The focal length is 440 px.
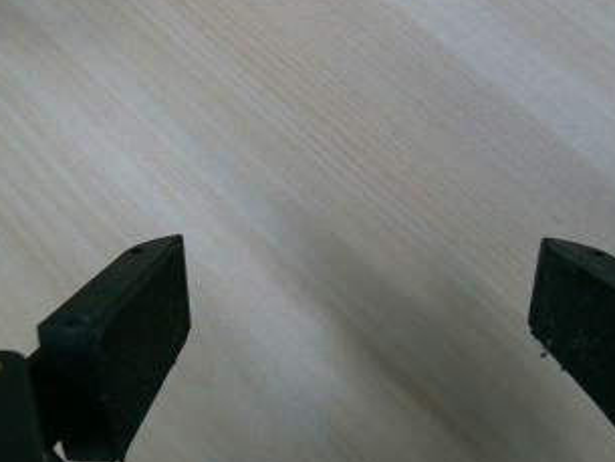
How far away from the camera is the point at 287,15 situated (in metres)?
0.140

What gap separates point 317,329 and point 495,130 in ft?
0.268

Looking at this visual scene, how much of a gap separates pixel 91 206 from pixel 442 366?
12.9 cm

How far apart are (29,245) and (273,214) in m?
0.091

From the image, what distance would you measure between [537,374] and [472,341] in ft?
0.067

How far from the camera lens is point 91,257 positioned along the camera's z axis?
0.155m

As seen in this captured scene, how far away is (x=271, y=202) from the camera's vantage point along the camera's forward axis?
0.466ft

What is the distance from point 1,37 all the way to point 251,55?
97mm

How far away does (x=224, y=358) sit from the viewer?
148 millimetres

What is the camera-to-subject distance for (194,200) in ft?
0.480

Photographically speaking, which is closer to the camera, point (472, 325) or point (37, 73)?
point (472, 325)

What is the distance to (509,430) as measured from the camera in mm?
129

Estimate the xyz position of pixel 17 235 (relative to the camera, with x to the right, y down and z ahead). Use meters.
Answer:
(-0.105, 0.001, 0.161)

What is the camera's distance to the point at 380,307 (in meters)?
0.137

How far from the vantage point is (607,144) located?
12.2cm

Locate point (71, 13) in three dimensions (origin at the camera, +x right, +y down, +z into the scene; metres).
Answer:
(-0.083, -0.077, 0.157)

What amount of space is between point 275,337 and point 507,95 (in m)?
0.103

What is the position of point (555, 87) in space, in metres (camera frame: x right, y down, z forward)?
(0.072, -0.041, 0.123)

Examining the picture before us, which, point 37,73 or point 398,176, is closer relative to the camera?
point 398,176

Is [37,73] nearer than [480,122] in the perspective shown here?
No

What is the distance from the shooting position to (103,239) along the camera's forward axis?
153 mm
